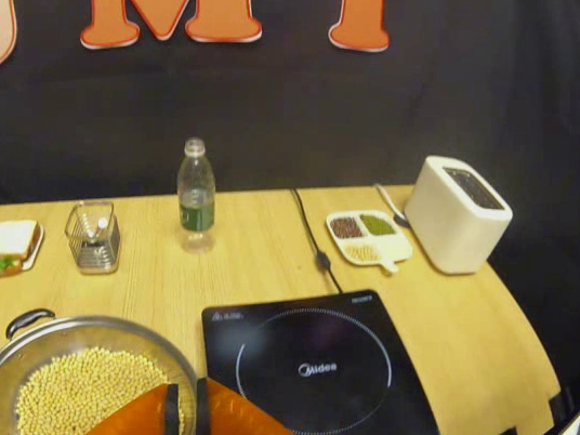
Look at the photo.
How far is the point at (54, 337) from me, looking through this camera?
Answer:
12.6 inches
How far is the point at (178, 51) from me, looking through this camera?
Answer:
21.2 inches
How far is the point at (274, 90) from me, looking through this camera?
Answer:
25.3 inches
How far is the point at (391, 89) from me, looking through this camera?
Answer:
26.8 inches
How far is the point at (220, 345) from me, looking through this camera?
Answer:
15.2 inches
